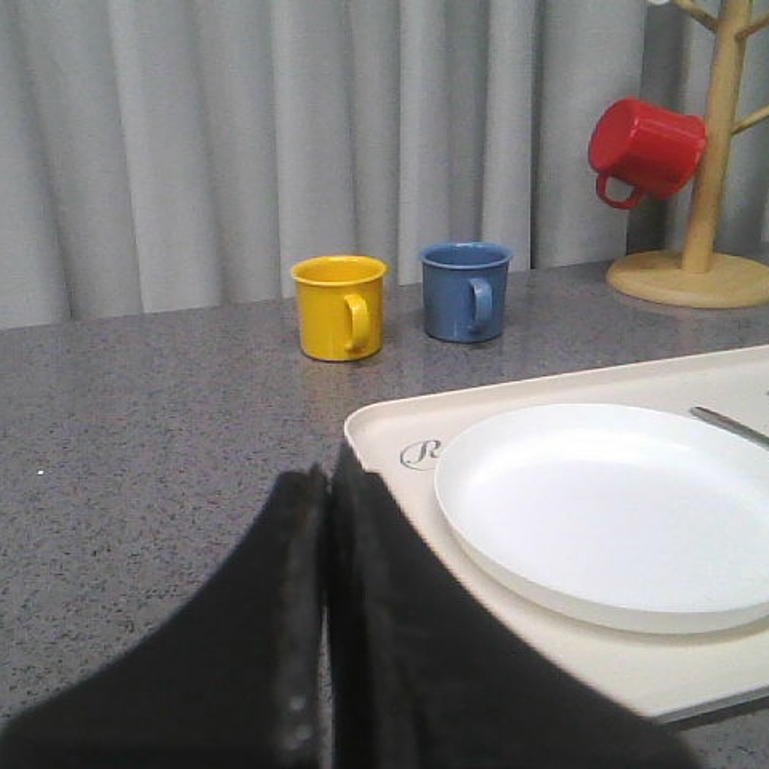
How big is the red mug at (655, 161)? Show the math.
True size ≈ 9.6 cm
Opposite edges: (590, 142), (693, 172)
Apparent size = sqrt((693 - 590)^2 + (172 - 142)^2) = 107 px
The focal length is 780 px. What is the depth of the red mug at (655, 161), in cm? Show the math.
Depth = focal length * true size / apparent size = 780 * 9.6 / 107 = 70.0 cm
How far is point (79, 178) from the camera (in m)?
0.731
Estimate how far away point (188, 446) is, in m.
0.513
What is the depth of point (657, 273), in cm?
78.1
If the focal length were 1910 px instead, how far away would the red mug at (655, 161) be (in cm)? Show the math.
Depth = focal length * true size / apparent size = 1910 * 9.6 / 107 = 171.4 cm
